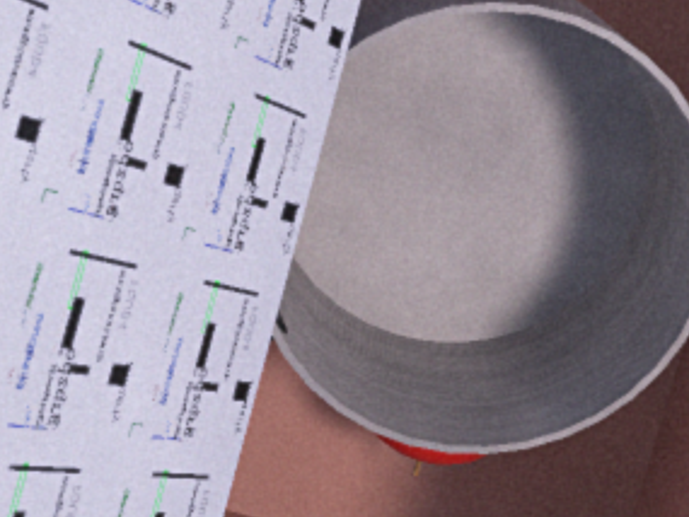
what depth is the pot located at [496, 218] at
63.4 cm

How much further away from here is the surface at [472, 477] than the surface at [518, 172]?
11.6 cm

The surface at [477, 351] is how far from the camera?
64.3 cm

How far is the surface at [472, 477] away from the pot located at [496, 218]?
16.4 cm

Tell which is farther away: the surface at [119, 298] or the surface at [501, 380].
the surface at [501, 380]

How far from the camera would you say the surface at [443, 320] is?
64.9 cm

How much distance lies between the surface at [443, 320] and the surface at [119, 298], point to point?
22.9 cm

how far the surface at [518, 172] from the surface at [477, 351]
7.8 cm

